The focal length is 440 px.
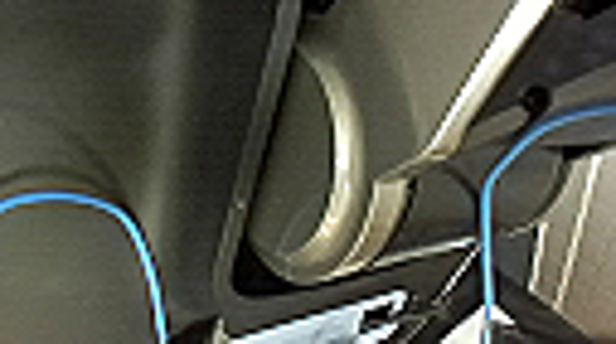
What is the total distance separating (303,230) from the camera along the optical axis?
19.5cm

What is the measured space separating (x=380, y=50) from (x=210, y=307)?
0.169 meters

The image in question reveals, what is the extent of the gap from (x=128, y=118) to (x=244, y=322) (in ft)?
0.545

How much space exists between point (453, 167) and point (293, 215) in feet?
0.236

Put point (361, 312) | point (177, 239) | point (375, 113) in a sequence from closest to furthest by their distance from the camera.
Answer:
point (375, 113), point (177, 239), point (361, 312)

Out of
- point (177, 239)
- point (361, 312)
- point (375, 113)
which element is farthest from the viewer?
point (361, 312)

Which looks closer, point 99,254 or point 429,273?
point 99,254

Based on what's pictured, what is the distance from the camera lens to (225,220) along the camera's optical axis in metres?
0.216

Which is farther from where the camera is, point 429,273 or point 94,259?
point 429,273

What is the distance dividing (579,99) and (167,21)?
0.531 ft

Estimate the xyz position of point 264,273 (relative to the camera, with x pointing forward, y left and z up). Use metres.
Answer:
(0.267, 0.027, -0.063)

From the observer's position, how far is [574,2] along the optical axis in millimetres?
141

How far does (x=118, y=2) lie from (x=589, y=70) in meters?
0.173

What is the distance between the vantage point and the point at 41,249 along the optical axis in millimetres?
195

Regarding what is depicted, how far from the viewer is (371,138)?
169mm

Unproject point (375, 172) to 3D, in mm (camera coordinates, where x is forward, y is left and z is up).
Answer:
(167, -25, 0)

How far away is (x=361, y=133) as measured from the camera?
0.562 feet

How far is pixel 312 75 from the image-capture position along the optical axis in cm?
18.2

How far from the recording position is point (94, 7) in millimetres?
173

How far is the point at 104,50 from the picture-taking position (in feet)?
0.596

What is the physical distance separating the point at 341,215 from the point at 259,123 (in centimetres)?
5.6

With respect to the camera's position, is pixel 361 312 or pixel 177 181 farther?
pixel 361 312

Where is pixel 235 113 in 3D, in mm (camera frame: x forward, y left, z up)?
(197, 33, 27)
